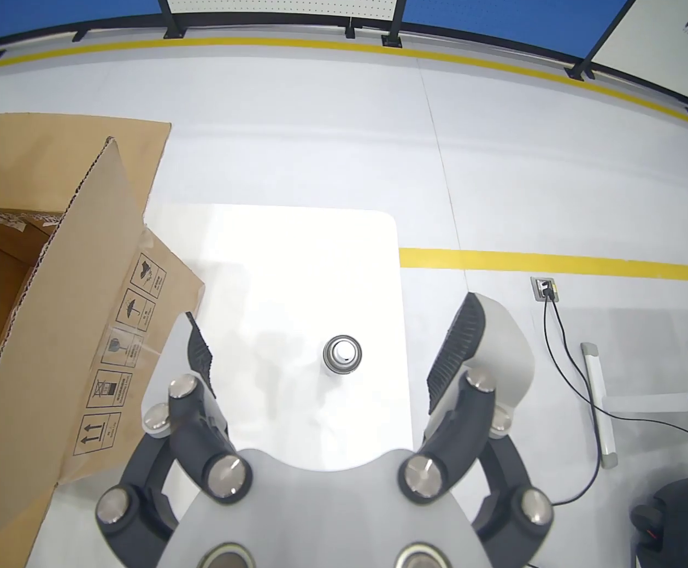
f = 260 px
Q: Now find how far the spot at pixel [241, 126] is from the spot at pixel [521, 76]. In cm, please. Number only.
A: 203.1
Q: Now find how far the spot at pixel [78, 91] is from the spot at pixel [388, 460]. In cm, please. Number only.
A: 239.5
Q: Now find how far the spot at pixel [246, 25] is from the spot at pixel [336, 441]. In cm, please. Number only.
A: 251.1
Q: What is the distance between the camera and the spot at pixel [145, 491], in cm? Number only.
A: 6.5
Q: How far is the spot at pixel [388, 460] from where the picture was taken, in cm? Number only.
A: 6.0
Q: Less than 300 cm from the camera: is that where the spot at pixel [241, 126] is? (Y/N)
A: Y
